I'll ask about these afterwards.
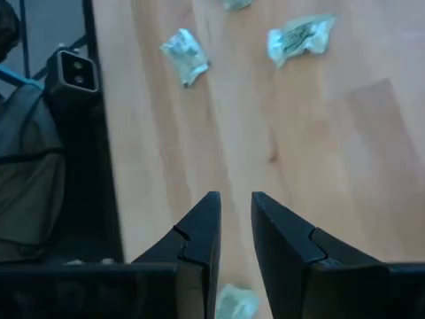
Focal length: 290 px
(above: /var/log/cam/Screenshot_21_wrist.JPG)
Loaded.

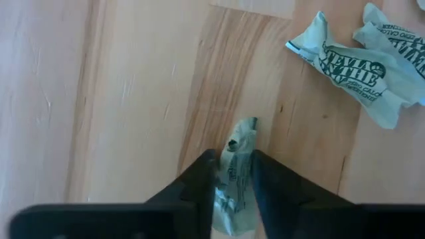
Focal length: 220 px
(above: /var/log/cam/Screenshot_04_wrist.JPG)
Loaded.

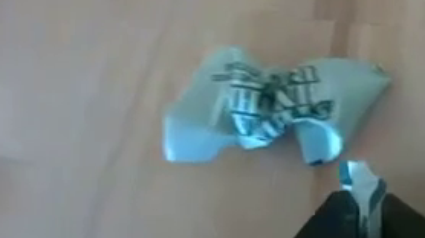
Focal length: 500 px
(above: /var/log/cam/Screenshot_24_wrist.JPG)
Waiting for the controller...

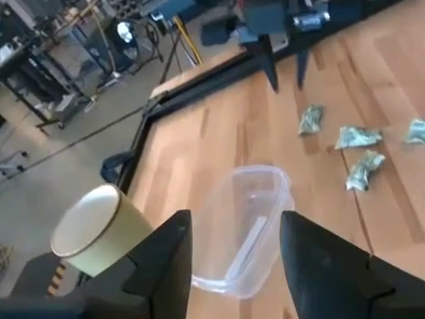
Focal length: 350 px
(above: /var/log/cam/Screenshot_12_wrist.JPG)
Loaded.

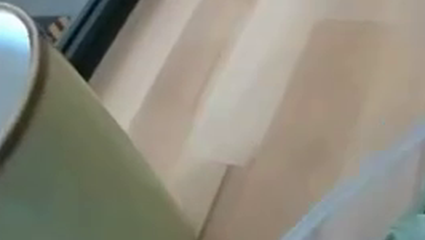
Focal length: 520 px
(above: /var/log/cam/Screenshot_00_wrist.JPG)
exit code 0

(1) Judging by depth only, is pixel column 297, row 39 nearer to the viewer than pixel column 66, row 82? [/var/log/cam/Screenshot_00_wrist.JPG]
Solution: no
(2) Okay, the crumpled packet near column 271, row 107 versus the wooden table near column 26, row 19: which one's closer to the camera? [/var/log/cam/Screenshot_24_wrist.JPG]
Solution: Pretty sure it's the crumpled packet.
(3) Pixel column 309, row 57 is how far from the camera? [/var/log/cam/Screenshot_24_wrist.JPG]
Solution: Roughly 12.0 cm from the viewpoint.
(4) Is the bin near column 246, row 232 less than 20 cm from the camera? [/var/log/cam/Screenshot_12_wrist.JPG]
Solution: no
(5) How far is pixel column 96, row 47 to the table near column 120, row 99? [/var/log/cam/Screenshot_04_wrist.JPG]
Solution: Straight line: 2.8 cm.
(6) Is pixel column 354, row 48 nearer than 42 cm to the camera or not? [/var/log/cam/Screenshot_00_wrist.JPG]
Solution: yes
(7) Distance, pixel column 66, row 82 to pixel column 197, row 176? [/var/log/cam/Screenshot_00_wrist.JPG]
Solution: Around 11.1 cm.
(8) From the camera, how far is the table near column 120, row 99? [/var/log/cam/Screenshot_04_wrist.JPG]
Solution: Somewhere near 10.5 cm.
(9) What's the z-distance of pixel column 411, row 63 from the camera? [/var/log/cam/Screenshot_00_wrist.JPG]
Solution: Around 24.3 cm.
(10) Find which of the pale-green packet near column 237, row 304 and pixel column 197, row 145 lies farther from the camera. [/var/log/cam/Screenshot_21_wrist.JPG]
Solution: The more distant is pixel column 197, row 145.
